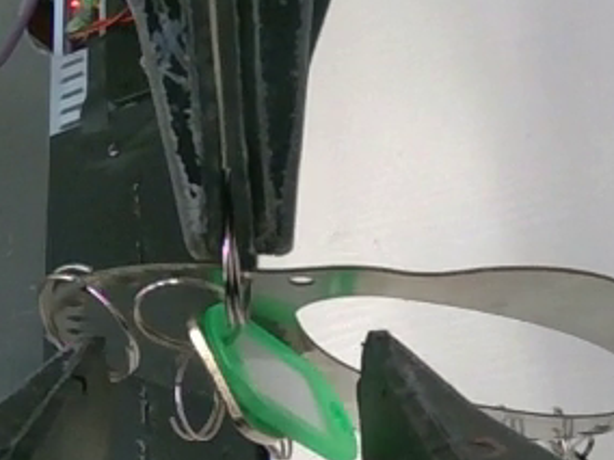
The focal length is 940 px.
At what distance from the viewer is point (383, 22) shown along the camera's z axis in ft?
1.64

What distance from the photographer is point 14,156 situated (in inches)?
22.93

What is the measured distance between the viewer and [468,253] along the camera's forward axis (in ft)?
1.43

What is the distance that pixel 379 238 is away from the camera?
1.495ft

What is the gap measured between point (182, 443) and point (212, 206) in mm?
355

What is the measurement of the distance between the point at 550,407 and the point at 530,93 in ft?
0.49

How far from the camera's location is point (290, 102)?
11.9cm

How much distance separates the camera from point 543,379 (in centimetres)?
40.1

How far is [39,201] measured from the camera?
0.56 m

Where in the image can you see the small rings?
(107,307)

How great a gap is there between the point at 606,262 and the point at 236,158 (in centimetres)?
31.7

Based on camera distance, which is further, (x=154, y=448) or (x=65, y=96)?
(x=65, y=96)

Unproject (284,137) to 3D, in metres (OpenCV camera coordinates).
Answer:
(-0.003, -0.012, 0.122)

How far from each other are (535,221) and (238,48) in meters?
0.33

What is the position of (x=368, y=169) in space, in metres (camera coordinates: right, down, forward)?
(0.030, -0.030, 0.472)

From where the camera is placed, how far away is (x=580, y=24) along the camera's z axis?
452 mm

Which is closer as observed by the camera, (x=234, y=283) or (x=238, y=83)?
(x=238, y=83)

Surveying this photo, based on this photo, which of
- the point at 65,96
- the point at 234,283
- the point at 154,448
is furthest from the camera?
the point at 65,96
